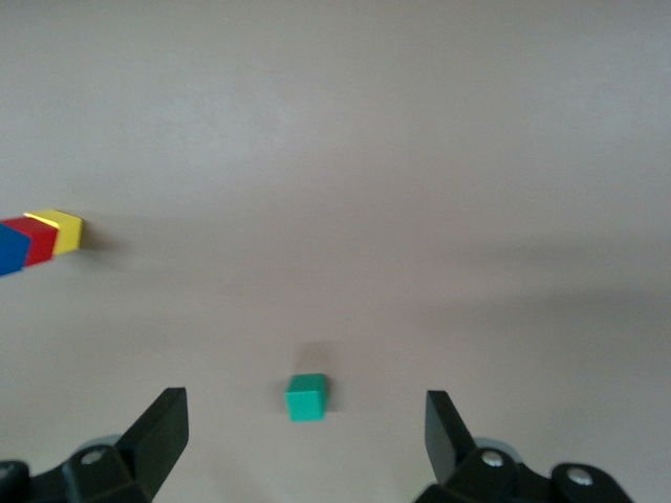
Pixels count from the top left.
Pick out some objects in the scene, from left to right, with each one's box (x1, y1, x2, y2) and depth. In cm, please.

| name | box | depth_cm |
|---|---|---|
| red block | [0, 217, 58, 266] | 54.0 |
| blue block | [0, 224, 31, 276] | 49.7 |
| yellow block | [24, 210, 83, 255] | 58.8 |
| teal cube | [285, 374, 328, 422] | 57.8 |

